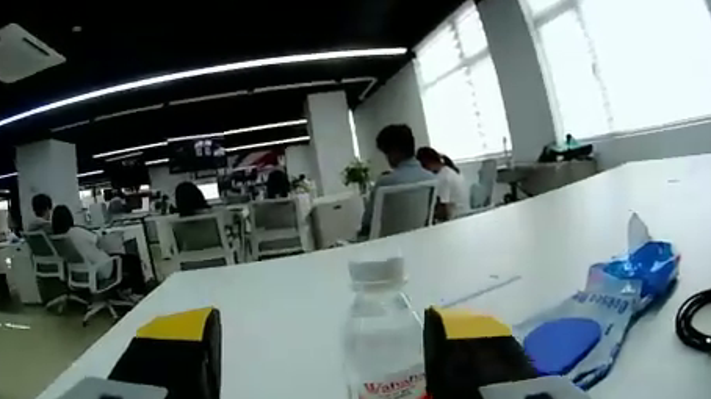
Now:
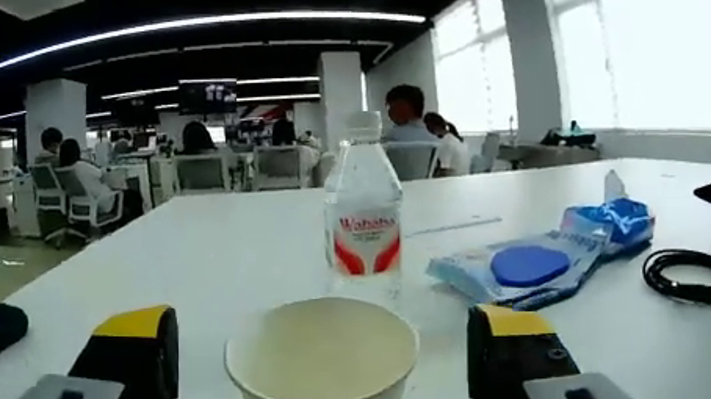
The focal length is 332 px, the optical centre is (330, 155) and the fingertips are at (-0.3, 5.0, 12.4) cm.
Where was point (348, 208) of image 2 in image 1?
[373, 373]
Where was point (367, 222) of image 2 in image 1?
[395, 384]
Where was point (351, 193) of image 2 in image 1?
[375, 362]
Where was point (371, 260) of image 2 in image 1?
out of view
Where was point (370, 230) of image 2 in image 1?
[399, 390]
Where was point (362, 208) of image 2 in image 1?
[389, 372]
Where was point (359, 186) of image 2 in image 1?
[383, 357]
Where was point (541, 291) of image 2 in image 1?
[578, 378]
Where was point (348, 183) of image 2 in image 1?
[370, 355]
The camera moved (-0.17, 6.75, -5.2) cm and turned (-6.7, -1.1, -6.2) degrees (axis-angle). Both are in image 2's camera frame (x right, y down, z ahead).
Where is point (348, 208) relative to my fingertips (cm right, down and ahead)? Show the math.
Same point in image 1: (373, 373)
Lens distortion: too large to triangulate
Depth by eye ~ 21.2 cm
Right of the camera = (x - centre x) * depth / focal length = (348 - 330) * 21.2 / 332 = 1.1 cm
Down from the camera = (y - centre y) * depth / focal length = (208 - 155) * 21.2 / 332 = 3.4 cm
Offset = (right, down, depth) - fingertips = (1.1, 3.4, 21.2) - (-0.3, 5.0, 12.4) = (1.4, -1.6, 8.8) cm
Between the fingers? no
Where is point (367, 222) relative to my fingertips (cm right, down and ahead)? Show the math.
Same point in image 1: (395, 384)
Lens distortion: too large to triangulate
Depth by eye ~ 21.1 cm
Right of the camera ~ 2.3 cm
Down from the camera ~ 4.4 cm
Offset = (right, down, depth) - fingertips = (2.3, 4.4, 21.1) - (-0.3, 5.0, 12.4) = (2.6, -0.6, 8.7) cm
Between the fingers? no
